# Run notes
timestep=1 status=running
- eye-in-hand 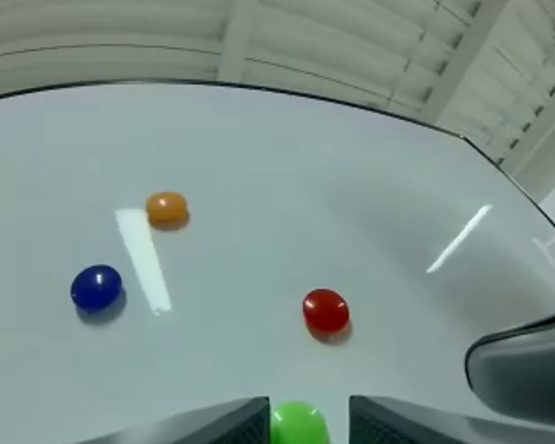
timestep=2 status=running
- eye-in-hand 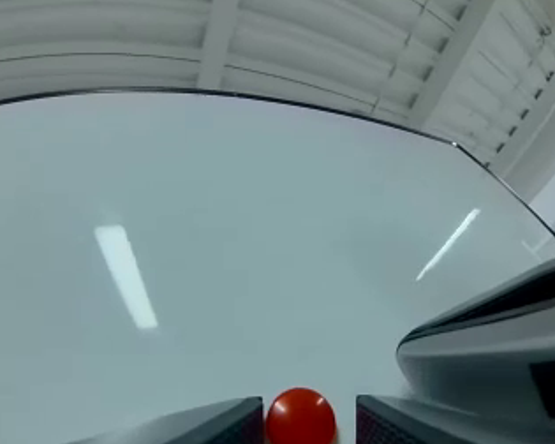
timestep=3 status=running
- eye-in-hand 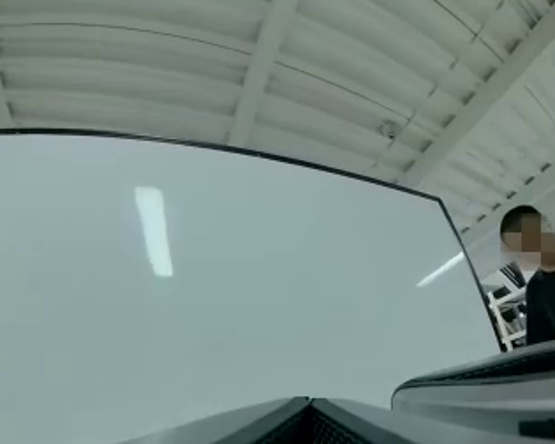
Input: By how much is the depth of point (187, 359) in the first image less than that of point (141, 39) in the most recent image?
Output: 45.5 in
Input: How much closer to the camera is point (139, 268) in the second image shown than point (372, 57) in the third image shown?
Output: 51.2 in
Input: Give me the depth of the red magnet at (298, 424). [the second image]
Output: 3.2 in
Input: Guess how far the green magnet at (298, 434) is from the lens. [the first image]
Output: 3.8 in
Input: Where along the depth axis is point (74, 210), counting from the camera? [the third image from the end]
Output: 6.9 in
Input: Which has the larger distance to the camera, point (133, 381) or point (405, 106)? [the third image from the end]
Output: Point (405, 106)
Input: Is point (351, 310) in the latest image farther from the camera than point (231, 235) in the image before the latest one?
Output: Yes
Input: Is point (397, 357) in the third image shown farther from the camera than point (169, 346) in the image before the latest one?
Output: Yes
